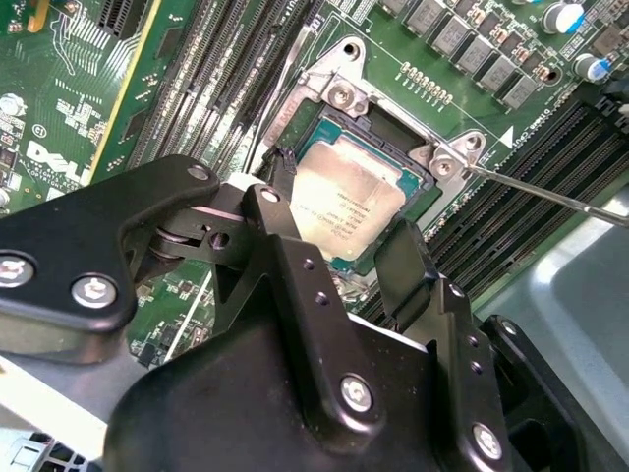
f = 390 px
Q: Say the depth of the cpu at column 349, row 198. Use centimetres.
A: roughly 15.0 cm
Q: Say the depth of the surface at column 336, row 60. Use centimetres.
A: roughly 13.1 cm
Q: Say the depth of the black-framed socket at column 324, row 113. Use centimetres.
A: roughly 13.8 cm
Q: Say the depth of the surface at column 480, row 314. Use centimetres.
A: roughly 18.6 cm
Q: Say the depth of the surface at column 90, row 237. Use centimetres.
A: roughly 7.1 cm
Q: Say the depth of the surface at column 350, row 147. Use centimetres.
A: roughly 14.1 cm
